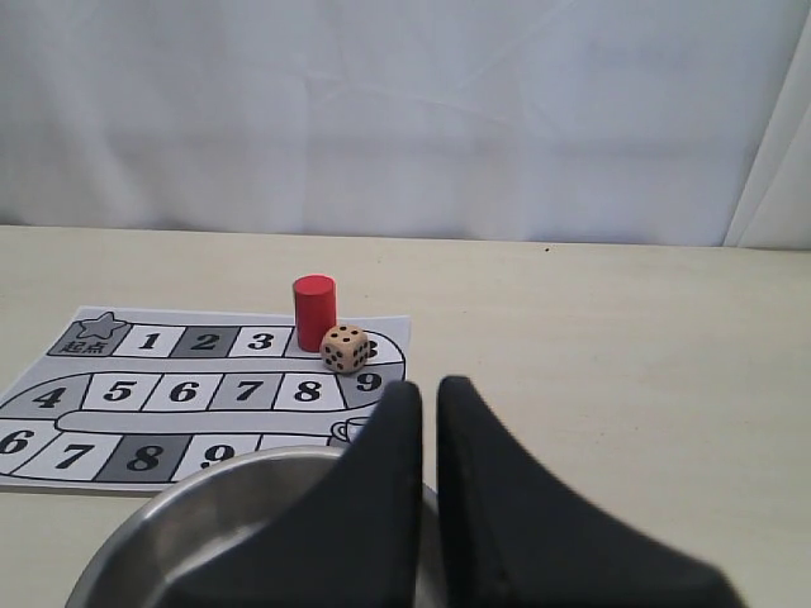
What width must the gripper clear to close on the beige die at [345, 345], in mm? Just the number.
38
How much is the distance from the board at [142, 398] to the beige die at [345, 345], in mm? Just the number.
152
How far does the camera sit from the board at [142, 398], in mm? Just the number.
460
